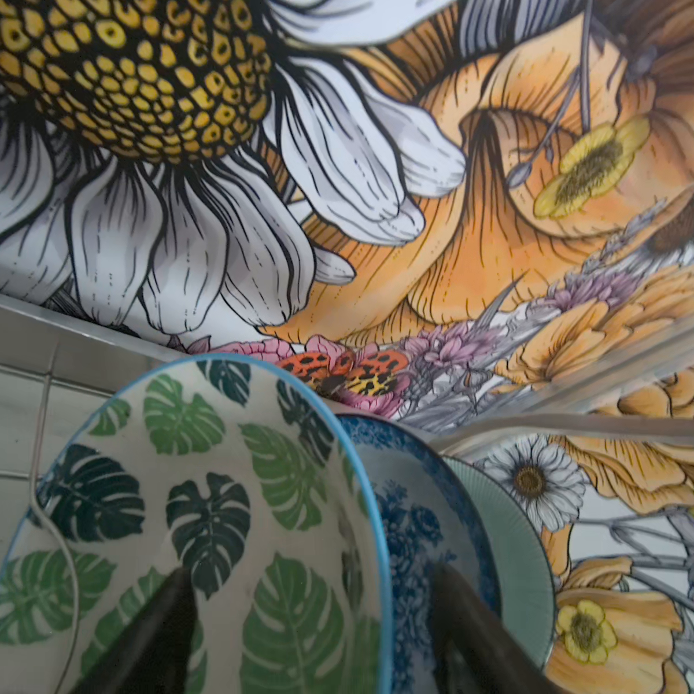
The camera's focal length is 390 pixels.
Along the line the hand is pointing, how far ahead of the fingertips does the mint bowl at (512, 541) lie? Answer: Around 6.9 cm to go.
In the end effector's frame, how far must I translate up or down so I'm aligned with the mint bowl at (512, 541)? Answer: You'd move 6.7 cm down.
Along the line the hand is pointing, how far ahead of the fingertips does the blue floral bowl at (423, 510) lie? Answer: Around 6.0 cm to go.
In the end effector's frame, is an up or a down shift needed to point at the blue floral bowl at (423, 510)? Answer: The gripper should go down.
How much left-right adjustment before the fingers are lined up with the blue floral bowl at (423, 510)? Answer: It's 4.9 cm right.
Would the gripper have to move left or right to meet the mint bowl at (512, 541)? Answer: Right, as far as I can tell.
